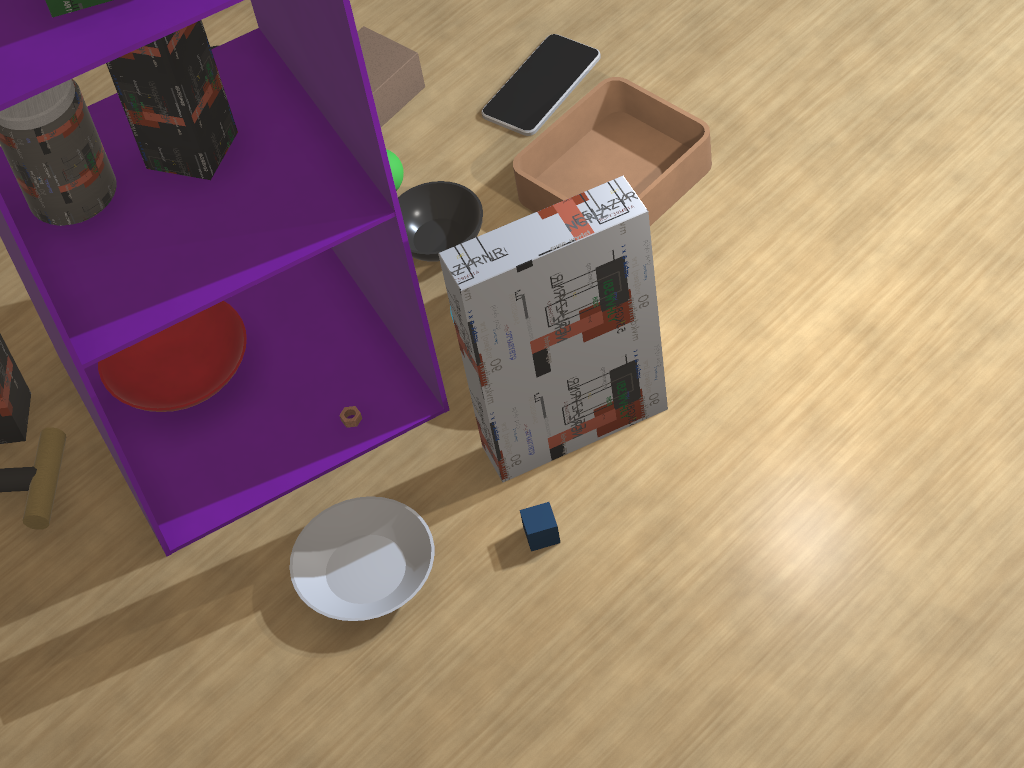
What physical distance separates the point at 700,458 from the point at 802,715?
11.86 inches

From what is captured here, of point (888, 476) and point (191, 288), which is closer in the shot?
point (191, 288)

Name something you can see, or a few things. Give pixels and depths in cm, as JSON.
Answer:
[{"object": "hammer", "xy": [38, 478], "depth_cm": 203.1}, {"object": "bowl", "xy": [439, 217], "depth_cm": 221.5}]

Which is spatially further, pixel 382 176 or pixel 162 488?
pixel 162 488

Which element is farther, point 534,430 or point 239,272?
point 534,430

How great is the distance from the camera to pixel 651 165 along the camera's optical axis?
2.226 m

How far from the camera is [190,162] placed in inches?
72.88

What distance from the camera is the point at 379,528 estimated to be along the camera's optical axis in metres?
1.965

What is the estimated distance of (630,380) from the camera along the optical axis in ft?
6.420

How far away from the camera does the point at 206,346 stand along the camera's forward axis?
2134 mm

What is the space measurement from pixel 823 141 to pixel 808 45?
0.514 ft

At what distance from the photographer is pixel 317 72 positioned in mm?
1832

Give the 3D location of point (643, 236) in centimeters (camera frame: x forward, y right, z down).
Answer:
(180.7, 12.0, -13.4)

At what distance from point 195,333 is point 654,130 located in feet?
1.864

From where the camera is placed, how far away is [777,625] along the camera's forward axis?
185.3cm

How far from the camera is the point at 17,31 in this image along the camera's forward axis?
156.2 cm

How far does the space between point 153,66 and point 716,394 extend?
659 millimetres

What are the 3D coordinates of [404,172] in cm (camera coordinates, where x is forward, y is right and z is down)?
(227.1, -12.3, -24.2)
